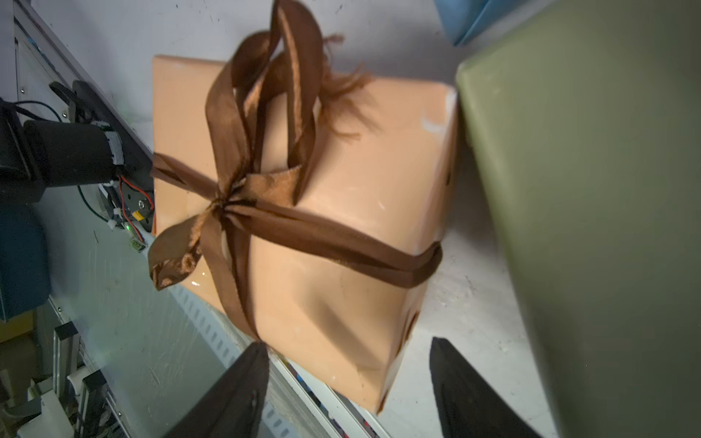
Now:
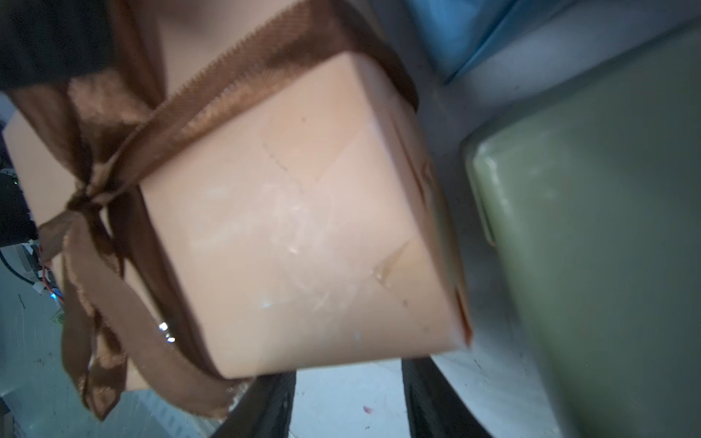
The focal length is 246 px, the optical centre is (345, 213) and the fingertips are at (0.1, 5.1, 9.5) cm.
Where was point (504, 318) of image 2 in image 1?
[492, 242]
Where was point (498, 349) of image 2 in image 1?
[485, 268]
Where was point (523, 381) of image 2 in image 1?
[504, 293]
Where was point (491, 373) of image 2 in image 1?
[479, 287]
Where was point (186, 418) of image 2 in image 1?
[227, 332]
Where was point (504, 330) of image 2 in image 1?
[491, 252]
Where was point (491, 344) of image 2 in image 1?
[480, 262]
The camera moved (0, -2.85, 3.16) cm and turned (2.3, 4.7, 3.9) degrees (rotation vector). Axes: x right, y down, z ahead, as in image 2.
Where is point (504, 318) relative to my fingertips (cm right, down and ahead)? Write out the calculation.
Same point in image 1: (492, 242)
Lens distortion: small
With the camera's turn undone = (492, 242) rotated by (-2.3, -4.7, -3.9) degrees = (468, 242)
Parallax in y = 242 - 318 = -76 px
Pixels from centre = 242 - 213 = 29 px
Depth = (focal length × move down - pixels from centre × move ahead) / parallax = (246 × (-2.85) - 29 × 3.16) / (-76) = (-701.1 - 91.64) / (-76) = -792.74 / (-76) = 10.4 cm
Right of the camera ≈ 6.7 cm
Down from the camera ≈ 4.2 cm
Offset = (right, down, depth) - fingertips = (6.7, 4.2, 10.4) - (0.1, 5.1, 9.5) = (6.6, -0.9, 0.9) cm
Between the fingers? no
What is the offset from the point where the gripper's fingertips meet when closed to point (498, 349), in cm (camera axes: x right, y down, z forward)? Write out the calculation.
Same point in image 1: (485, 268)
Lens distortion: small
With the camera's turn undone = (485, 268) rotated by (-2.3, -4.7, -3.9) degrees = (464, 267)
Parallax in y = 267 - 349 = -82 px
Pixels from centre = 267 - 213 = 54 px
Depth = (focal length × move down - pixels from centre × move ahead) / parallax = (246 × (-2.85) - 54 × 3.16) / (-82) = (-701.1 - 170.64) / (-82) = -871.74 / (-82) = 10.6 cm
Right of the camera ≈ 6.6 cm
Down from the camera ≈ 5.5 cm
Offset = (right, down, depth) - fingertips = (6.6, 5.5, 10.6) - (0.1, 5.1, 9.5) = (6.5, 0.4, 1.1) cm
Between the fingers? no
